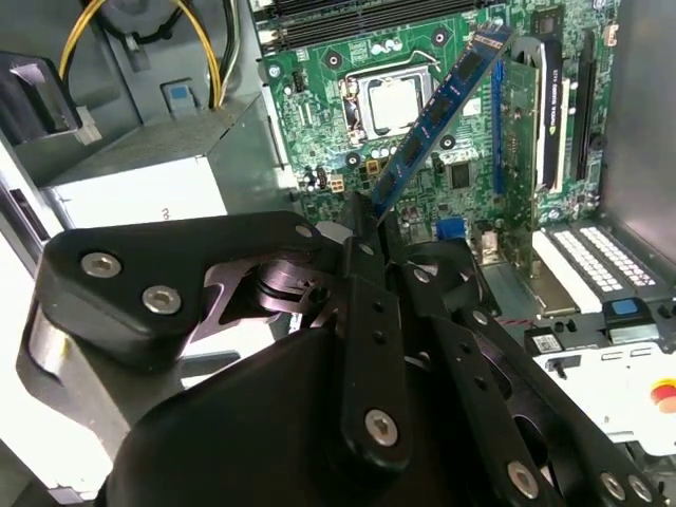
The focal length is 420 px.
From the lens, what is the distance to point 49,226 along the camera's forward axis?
0.20m

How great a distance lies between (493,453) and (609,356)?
7.86 inches

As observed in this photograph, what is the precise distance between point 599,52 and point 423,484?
1.075ft

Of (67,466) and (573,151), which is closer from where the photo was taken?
(573,151)

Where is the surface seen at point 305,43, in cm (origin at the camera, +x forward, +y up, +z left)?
(28.7, 14.3, 2.1)

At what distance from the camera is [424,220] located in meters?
0.36

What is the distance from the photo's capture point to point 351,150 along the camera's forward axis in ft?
1.07

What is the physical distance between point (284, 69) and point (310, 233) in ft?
0.74

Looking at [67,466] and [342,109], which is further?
[67,466]

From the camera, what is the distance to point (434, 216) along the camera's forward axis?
35.6 centimetres

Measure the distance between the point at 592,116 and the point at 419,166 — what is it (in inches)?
9.18

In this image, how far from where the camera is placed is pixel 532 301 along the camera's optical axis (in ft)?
0.93

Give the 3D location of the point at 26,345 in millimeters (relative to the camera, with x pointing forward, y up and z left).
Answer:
(77, -18, 58)

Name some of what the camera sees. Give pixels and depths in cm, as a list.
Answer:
- stick [438,105]: 15.5 cm
- green board [350,75]: 29.7 cm

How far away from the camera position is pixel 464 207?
1.153ft

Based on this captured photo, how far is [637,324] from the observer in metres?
0.23

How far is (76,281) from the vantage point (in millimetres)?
67

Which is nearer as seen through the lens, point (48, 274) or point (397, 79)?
point (48, 274)
